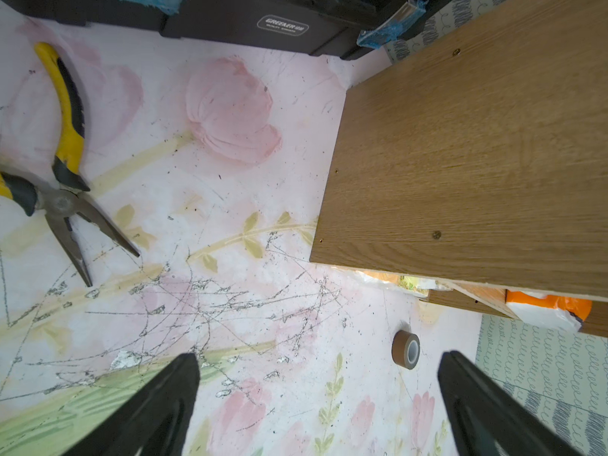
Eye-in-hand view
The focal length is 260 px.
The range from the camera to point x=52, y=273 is 19.8 cm.
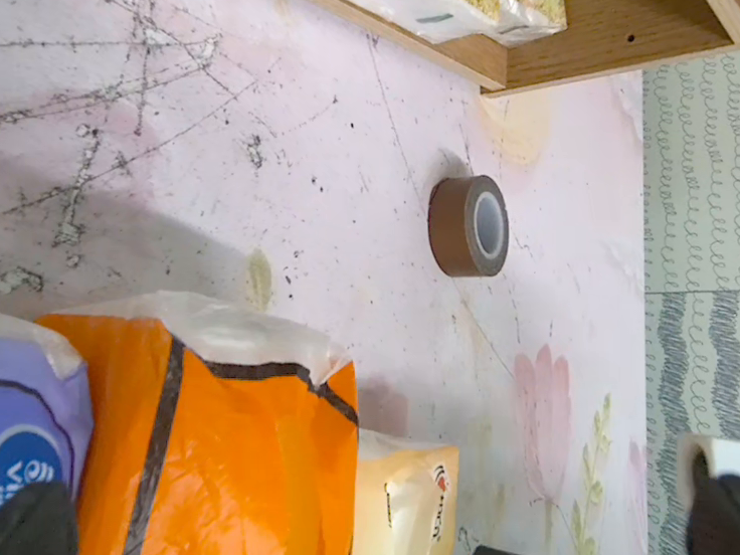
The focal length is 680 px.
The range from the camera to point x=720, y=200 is 80.0 cm.
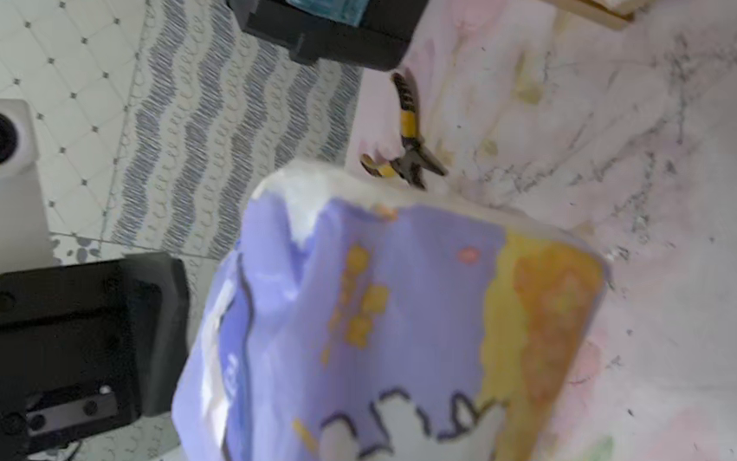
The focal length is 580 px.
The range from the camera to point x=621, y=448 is 29.4 cm.
